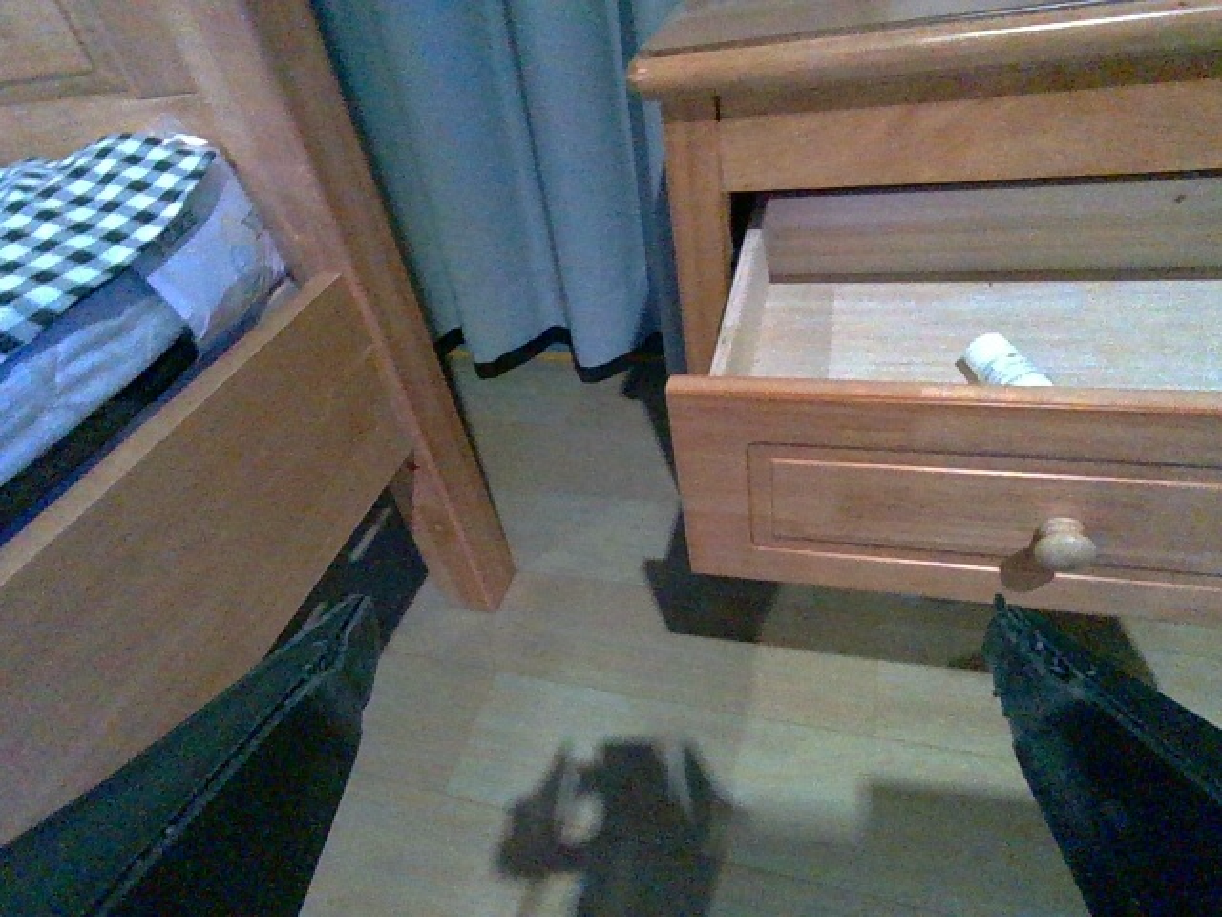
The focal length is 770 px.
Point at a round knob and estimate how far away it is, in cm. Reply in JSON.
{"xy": [1062, 549], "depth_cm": 34.1}
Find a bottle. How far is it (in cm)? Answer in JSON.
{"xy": [995, 362], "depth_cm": 44.9}
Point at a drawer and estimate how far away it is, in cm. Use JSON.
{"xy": [842, 457], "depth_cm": 36.1}
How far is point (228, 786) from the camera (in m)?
0.069
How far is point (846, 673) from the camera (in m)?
0.678
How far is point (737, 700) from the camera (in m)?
0.678
